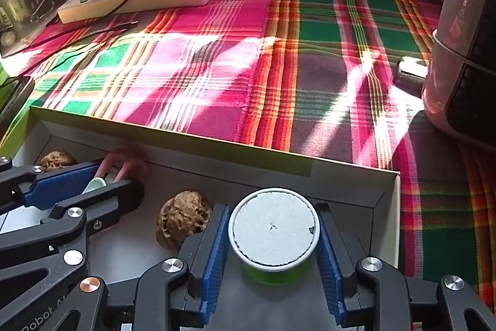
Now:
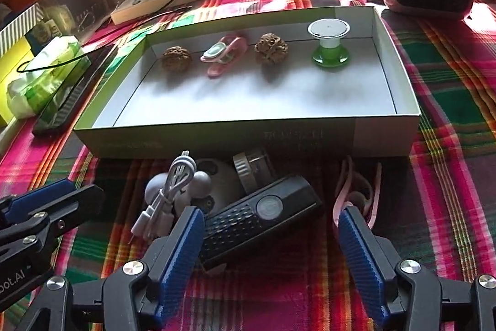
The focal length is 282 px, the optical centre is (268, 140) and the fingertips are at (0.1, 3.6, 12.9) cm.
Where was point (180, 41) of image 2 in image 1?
[70, 130]
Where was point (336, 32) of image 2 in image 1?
[286, 256]
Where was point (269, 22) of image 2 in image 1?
[192, 149]
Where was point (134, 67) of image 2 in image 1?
[13, 161]
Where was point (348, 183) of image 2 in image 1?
out of view
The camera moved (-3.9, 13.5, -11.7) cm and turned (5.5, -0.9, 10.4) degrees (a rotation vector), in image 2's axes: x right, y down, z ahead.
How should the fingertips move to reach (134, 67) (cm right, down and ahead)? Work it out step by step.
Same point in image 1: (13, 161)
Lens distortion: too large to triangulate
Estimated depth ≈ 25.7 cm
Right of the camera ≈ -13.6 cm
Down from the camera ≈ -7.4 cm
From the fingertips = (right, down, depth) - fingertips = (-13.6, -7.4, 25.7) - (0.1, 3.6, 12.9) = (-13.7, -11.0, 12.8) cm
Between the fingers? no
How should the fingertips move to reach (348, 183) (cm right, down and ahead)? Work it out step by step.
Same point in image 1: out of view, so can't triangulate
Estimated depth ≈ 13.8 cm
Right of the camera ≈ 4.1 cm
Down from the camera ≈ 2.1 cm
From the fingertips = (right, down, depth) - fingertips = (4.1, 2.1, 13.8) - (0.1, 3.6, 12.9) = (4.0, -1.5, 0.9) cm
Between the fingers? maybe
